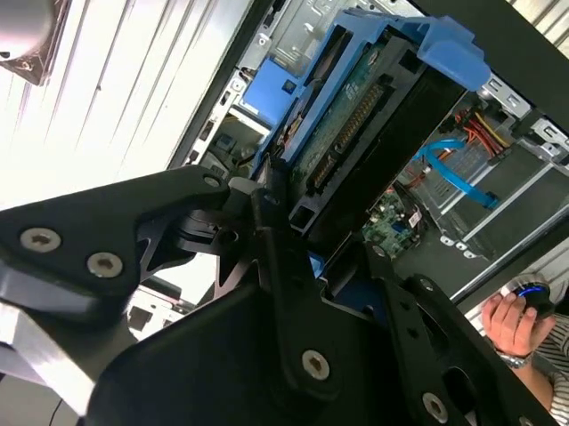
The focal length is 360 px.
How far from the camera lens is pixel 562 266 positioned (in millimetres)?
583

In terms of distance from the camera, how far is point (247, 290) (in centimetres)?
8.3

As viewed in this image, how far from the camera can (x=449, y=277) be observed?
0.425 metres

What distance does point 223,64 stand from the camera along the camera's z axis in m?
0.267

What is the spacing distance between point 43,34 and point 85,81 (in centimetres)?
6.3

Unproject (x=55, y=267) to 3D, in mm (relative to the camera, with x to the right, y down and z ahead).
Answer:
(-40, 10, 61)

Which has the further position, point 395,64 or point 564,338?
point 564,338

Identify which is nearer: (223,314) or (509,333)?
(223,314)

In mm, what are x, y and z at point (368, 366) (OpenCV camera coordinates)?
(18, 34, 77)

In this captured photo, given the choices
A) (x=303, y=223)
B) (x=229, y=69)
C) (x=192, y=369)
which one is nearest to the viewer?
(x=192, y=369)

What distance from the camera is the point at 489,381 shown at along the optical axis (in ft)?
0.287

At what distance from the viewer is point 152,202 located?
0.290 ft

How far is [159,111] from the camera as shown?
18.33 inches

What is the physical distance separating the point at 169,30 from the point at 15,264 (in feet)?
1.399

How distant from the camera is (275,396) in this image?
0.200 ft

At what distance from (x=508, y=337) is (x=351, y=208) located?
627 millimetres

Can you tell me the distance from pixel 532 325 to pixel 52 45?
78.8 centimetres

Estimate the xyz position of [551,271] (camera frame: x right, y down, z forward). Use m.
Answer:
(0.448, 0.099, 0.589)

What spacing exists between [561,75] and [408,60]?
0.810 ft

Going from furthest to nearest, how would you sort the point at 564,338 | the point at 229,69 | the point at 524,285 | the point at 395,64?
the point at 564,338
the point at 524,285
the point at 229,69
the point at 395,64

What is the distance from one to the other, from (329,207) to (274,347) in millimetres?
67

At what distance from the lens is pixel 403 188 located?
43.1cm

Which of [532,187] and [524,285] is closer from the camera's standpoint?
[532,187]
